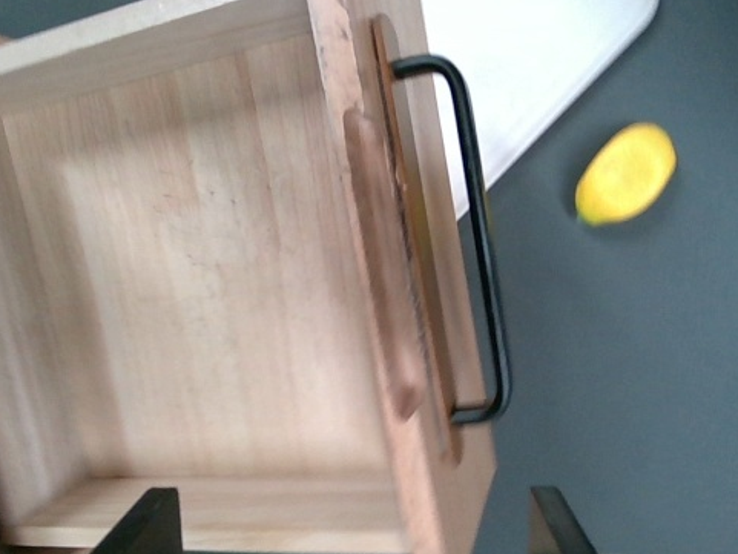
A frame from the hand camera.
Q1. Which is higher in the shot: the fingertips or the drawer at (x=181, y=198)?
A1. The drawer at (x=181, y=198) is higher in the shot.

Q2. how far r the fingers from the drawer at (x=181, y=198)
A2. 0.251 metres, roughly.

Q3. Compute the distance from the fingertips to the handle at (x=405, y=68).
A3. The gap is 0.179 metres.

